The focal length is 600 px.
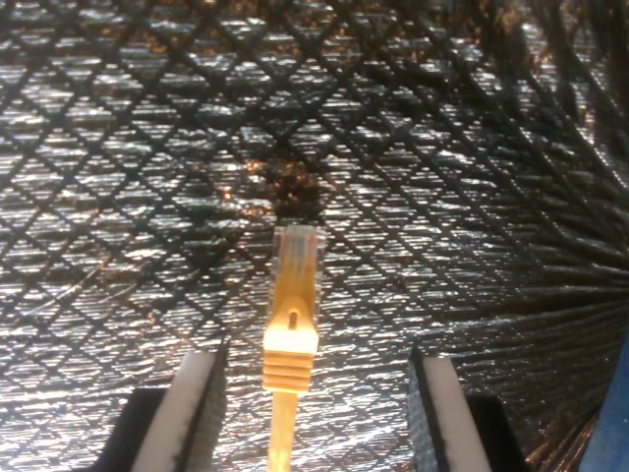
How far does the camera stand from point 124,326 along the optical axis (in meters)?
0.144

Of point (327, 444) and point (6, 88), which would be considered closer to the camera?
point (6, 88)

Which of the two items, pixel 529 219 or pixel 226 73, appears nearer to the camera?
pixel 226 73

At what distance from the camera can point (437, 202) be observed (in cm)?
13.8

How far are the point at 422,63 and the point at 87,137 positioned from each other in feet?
0.224

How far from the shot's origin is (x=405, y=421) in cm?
17.0

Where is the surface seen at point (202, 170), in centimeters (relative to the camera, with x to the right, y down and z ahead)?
(-2.5, -1.3, 12.7)

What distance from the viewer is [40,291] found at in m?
0.137

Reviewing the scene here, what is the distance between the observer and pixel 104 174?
12.5 centimetres

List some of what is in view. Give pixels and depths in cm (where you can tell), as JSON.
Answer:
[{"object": "black textured mat", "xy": [118, 198], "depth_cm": 12.8}, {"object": "small clear plug", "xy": [296, 251]}, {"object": "cable", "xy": [291, 334]}]

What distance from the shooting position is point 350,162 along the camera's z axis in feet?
0.426

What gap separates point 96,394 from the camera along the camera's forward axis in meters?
0.152

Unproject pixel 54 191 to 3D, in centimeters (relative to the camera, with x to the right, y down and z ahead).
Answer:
(-5.6, -0.9, 12.5)

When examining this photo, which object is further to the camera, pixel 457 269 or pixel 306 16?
pixel 457 269

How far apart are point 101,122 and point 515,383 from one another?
0.417ft

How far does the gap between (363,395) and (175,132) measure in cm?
8.7

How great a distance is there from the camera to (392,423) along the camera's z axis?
0.556 ft

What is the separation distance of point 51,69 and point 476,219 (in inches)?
3.76
